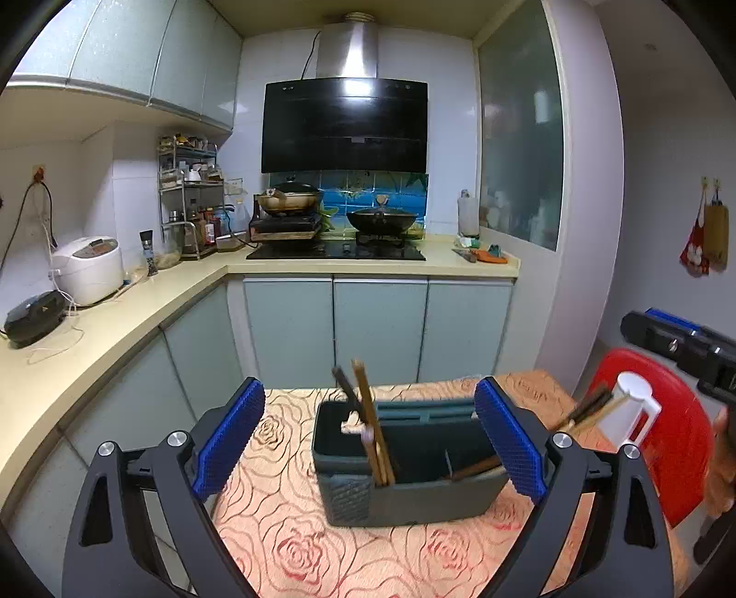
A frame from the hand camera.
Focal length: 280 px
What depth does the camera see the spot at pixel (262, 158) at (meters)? ~1.241 m
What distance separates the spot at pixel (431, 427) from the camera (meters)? ~0.251 m
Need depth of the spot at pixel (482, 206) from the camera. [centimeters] ~140.6 cm
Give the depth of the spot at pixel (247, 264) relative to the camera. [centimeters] ~102.1 cm
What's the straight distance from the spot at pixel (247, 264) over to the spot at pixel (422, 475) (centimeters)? ~97.4 cm
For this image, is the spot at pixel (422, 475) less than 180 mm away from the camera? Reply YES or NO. NO
